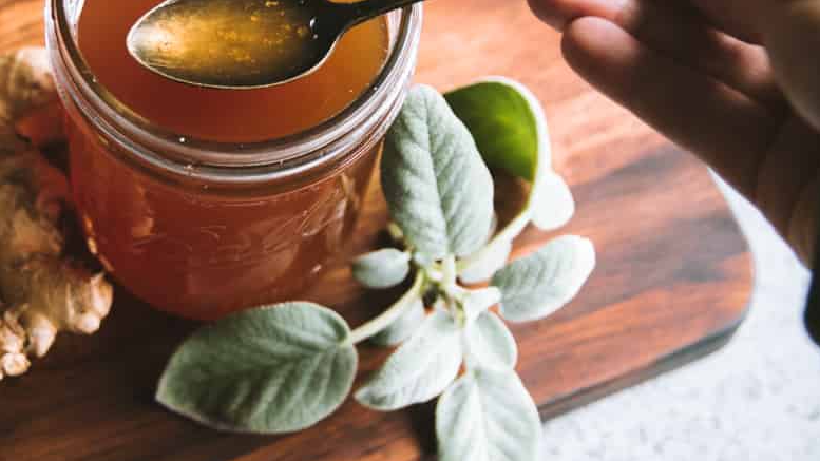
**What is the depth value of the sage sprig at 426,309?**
48.4 cm

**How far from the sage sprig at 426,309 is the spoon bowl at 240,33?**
10.1 cm

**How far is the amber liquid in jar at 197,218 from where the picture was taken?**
42.8 cm

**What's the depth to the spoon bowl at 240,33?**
42.4 cm

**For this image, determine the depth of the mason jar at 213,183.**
40.8 cm

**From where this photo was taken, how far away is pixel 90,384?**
47.6 cm

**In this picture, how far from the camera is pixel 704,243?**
49.8 cm

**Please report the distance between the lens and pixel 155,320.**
48.3 cm

